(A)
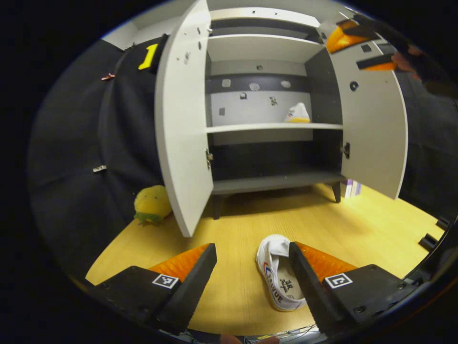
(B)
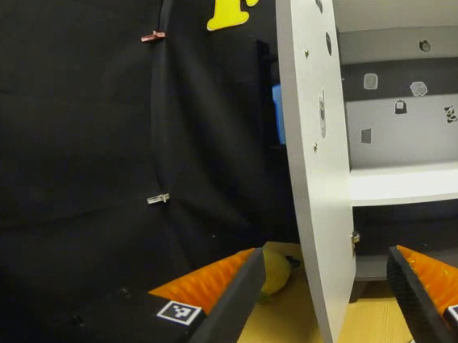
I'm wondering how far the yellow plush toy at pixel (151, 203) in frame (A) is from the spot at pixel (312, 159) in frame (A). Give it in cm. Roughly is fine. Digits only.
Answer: 75
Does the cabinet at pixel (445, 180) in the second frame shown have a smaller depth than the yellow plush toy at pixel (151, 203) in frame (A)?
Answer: yes
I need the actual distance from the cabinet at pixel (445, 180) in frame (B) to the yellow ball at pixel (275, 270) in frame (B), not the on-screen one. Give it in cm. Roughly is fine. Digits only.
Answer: 48
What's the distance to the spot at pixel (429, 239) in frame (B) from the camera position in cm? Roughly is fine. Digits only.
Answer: 47
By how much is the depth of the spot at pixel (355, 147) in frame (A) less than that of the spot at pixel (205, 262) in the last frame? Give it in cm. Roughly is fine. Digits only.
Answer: 76
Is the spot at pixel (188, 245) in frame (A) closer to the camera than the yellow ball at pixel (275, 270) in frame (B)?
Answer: yes
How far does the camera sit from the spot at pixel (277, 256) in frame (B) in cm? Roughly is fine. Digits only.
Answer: 68
